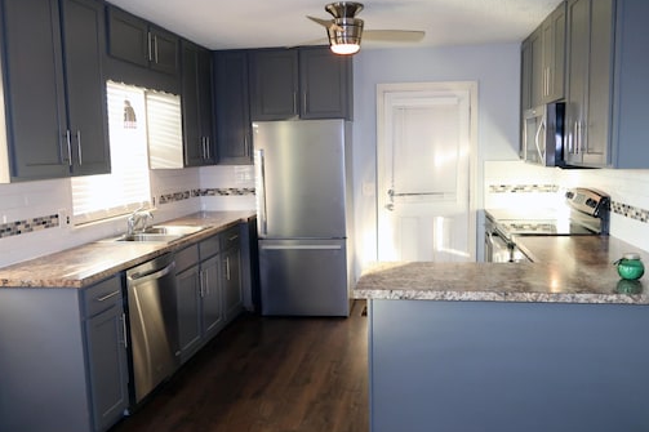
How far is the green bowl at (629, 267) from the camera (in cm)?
256.1
